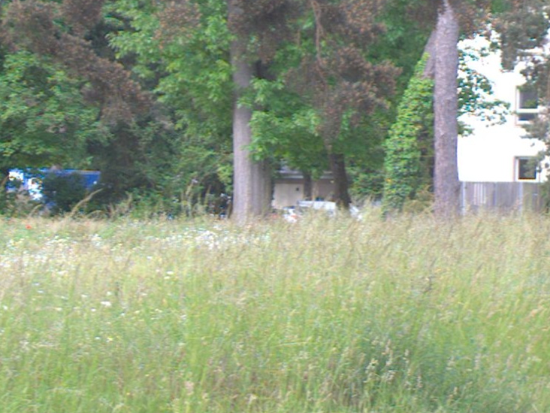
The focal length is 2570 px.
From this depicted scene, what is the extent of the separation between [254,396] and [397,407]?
1.06m

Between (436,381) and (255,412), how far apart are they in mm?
1449

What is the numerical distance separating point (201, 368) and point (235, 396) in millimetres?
269

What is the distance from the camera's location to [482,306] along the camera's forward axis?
51.7ft

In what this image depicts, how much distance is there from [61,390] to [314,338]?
2.38m

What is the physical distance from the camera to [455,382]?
15.0 m

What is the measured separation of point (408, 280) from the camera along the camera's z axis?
1612cm

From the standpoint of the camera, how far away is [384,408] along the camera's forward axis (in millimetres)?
14018

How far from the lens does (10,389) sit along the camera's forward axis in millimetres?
12164

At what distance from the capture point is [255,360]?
13.7 m

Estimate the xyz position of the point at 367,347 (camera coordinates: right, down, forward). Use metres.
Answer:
(0.51, 0.77, 14.19)

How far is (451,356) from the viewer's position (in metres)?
14.9

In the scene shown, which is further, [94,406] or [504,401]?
[504,401]

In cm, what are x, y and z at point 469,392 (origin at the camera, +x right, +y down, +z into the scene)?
(112, 107, 1491)

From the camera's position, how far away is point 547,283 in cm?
1688

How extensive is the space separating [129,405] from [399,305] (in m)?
2.55

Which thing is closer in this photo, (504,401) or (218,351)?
(218,351)

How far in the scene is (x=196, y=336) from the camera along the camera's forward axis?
1517 cm

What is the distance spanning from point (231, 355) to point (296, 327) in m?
1.17

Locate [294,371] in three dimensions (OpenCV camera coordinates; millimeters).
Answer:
(109, 913, 14386)
